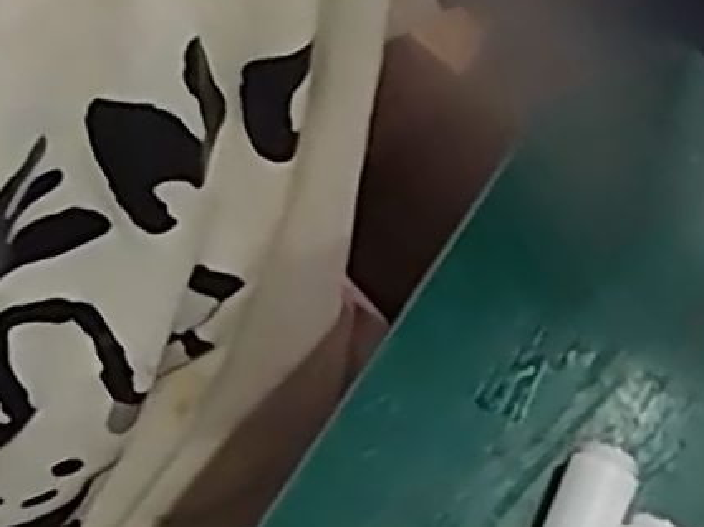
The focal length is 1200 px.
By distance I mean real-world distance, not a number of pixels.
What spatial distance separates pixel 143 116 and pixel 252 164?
0.156 feet

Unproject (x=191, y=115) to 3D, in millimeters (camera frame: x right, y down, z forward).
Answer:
(-38, -35, 283)

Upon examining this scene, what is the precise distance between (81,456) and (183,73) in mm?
161

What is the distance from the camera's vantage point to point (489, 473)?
1.154 feet

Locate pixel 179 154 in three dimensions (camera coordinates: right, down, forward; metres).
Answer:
(-0.042, -0.026, 0.290)

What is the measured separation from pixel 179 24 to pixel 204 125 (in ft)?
0.116

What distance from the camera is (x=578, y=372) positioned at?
0.363 metres

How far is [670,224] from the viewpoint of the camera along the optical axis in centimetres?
38.3

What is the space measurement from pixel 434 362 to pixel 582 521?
0.206 ft

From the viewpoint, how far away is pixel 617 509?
1.101ft

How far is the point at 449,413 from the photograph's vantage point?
1.168 ft

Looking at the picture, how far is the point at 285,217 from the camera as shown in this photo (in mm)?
360

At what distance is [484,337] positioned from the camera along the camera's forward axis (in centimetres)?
36.4

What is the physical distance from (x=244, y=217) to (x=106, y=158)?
0.069 m

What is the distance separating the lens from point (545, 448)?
35.5cm

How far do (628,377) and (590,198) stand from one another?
0.191 feet

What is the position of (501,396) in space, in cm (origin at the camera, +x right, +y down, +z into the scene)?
(4.4, 4.0, 35.9)

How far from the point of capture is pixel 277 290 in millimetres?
421
